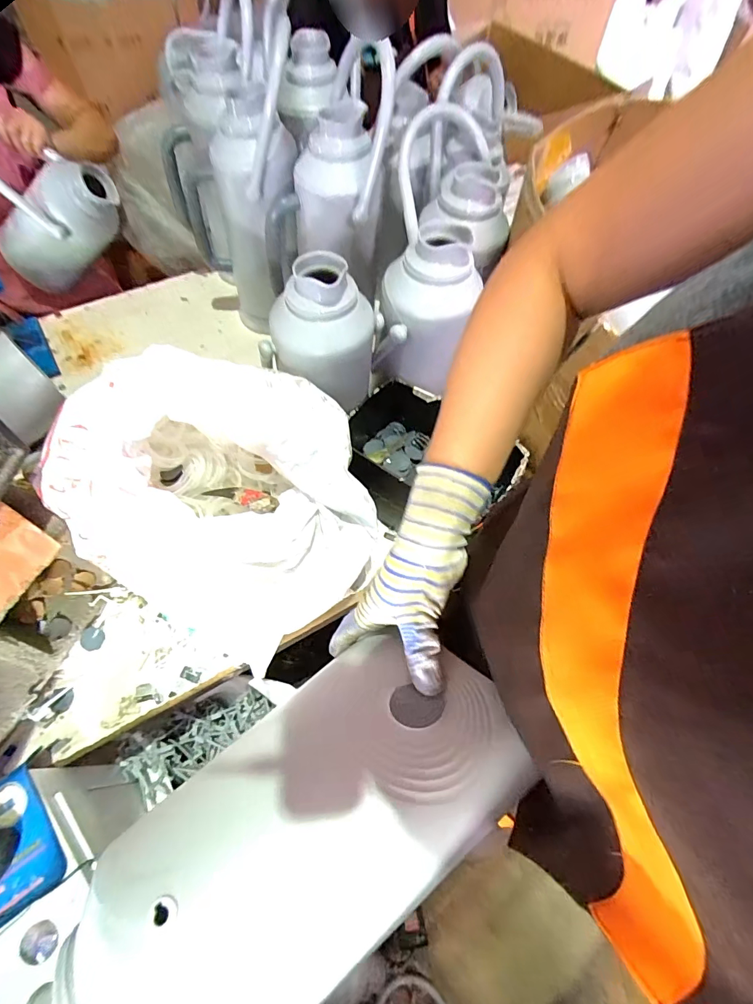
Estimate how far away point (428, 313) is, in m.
0.617
